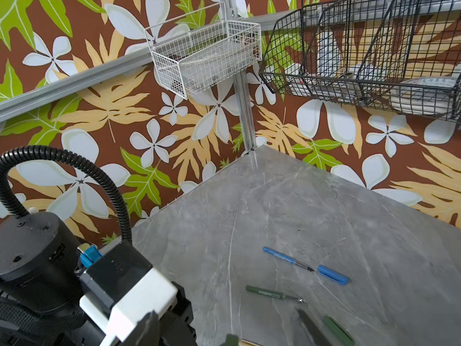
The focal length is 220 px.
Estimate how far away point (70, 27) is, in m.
0.494
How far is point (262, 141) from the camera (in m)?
0.895
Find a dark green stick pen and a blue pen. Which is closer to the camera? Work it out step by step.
Dark green stick pen: pixel (267, 292), depth ≈ 46.6 cm
Blue pen: pixel (267, 250), depth ≈ 54.0 cm
Depths: 46.6 < 54.0
Closer: dark green stick pen
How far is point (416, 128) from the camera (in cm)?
45.3
